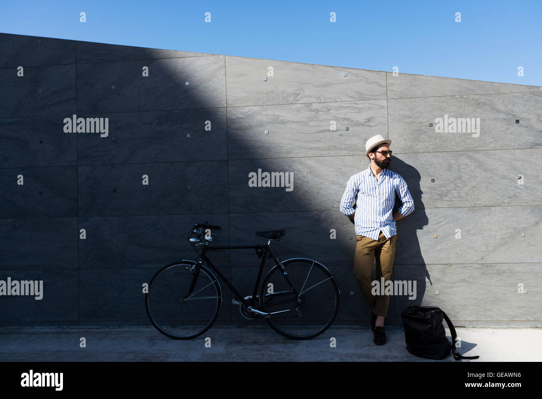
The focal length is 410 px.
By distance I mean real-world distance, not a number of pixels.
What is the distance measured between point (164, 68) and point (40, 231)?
260 centimetres

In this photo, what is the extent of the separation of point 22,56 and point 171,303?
12.3 ft

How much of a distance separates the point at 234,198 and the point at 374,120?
1.90 m

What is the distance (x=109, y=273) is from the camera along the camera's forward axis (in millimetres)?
5148

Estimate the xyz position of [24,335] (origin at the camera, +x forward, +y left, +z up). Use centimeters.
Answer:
(494, 294, -162)

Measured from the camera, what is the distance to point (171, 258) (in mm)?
5055

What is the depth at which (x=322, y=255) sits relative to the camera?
16.1 ft

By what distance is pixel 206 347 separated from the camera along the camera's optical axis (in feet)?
14.2

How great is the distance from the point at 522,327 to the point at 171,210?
4282 mm

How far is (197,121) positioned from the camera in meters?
5.09

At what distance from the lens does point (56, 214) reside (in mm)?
5266

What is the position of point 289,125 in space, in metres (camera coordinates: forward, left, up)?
(4.98, -0.22, 0.89)

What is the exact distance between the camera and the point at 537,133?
474cm

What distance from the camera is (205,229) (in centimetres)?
484

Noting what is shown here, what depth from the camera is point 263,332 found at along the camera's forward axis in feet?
15.6

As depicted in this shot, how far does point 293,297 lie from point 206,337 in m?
1.08

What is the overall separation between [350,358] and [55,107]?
4.64 m

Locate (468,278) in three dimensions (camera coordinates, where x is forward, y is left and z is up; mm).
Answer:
(4766, -2271, -911)
